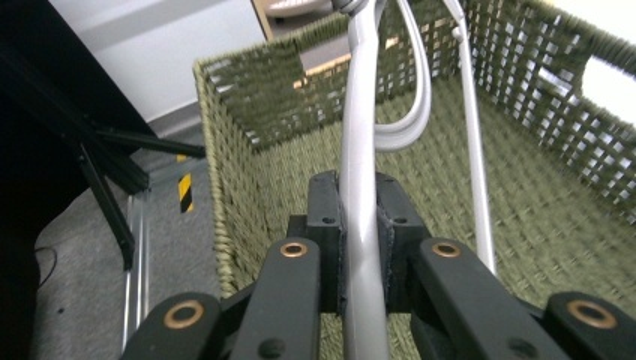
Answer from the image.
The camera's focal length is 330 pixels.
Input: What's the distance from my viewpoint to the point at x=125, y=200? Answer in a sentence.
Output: The point at x=125, y=200 appears at a camera distance of 1247 mm.
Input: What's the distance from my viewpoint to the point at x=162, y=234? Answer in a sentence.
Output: The point at x=162, y=234 appears at a camera distance of 1115 mm.
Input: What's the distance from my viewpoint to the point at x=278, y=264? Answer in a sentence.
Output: The point at x=278, y=264 appears at a camera distance of 69 mm.
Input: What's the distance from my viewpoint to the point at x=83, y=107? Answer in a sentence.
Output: The point at x=83, y=107 appears at a camera distance of 1012 mm.
